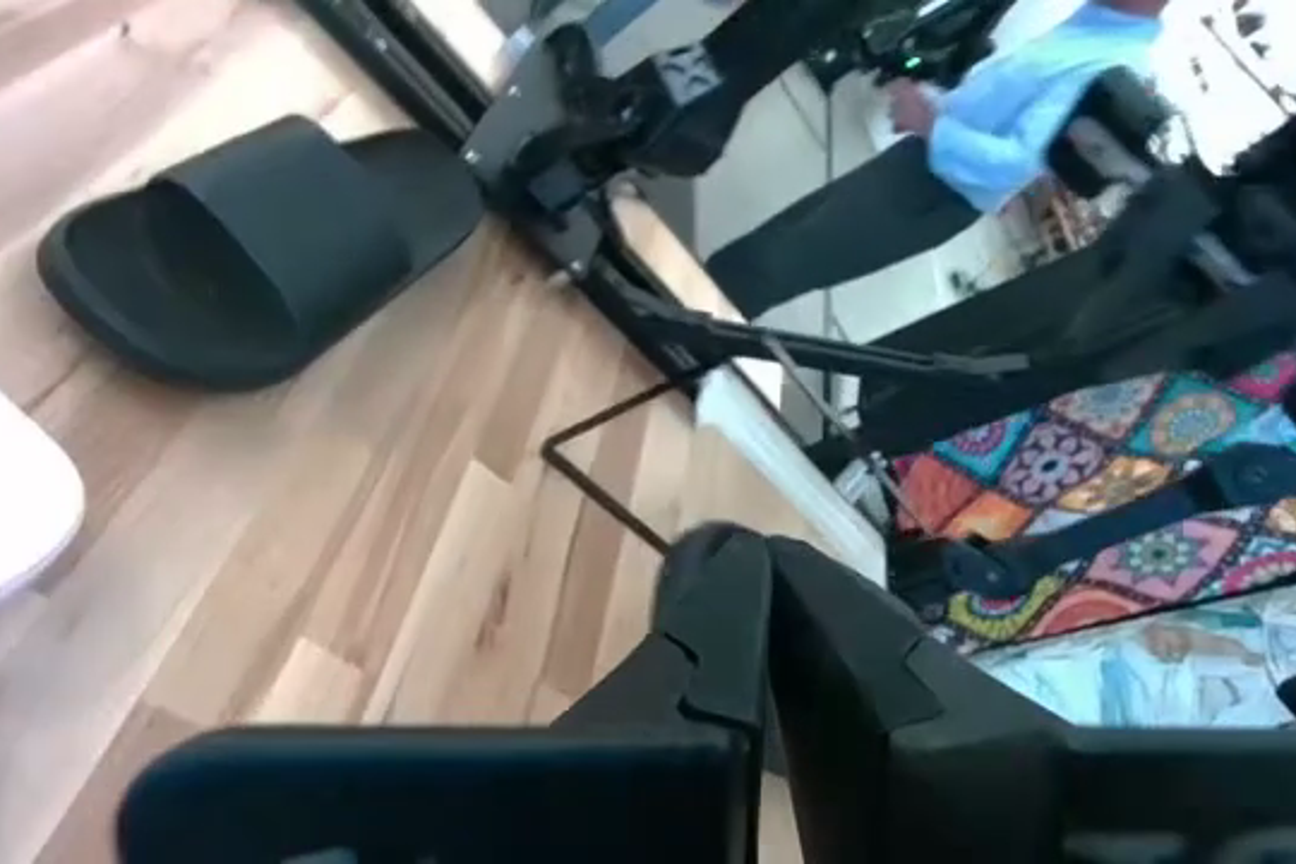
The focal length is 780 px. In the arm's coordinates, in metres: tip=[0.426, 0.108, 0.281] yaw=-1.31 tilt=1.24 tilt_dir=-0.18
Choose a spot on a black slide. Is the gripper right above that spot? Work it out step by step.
Black slide: pixel (219, 267)
Spot straight below the gripper: (41, 843)
Error right in the picture ≈ -0.048 m (measured in the arm's xy plane; from this camera angle, the point appears right of the landing spot)
Error up in the picture ≈ 0.215 m
Picture right, in the arm's axes = (cos(yaw), sin(yaw)) = (cos(-1.31), sin(-1.31)) = (0.258, -0.966)
Picture up, in the arm's axes = (-sin(yaw), cos(yaw)) = (0.966, 0.258)
Move = error right × picture right + error up × picture up = -0.048 × (0.258, -0.966) + 0.215 × (0.966, 0.258) = (0.195, 0.102) m
Goal = tip + move = (0.426, 0.108) + (0.195, 0.102) = (0.621, 0.210) m
Distance to move = √(0.195² + 0.102²) = 0.220 m
Lined up (within 0.02 m)? 0.220 ≥ 0.02, so no
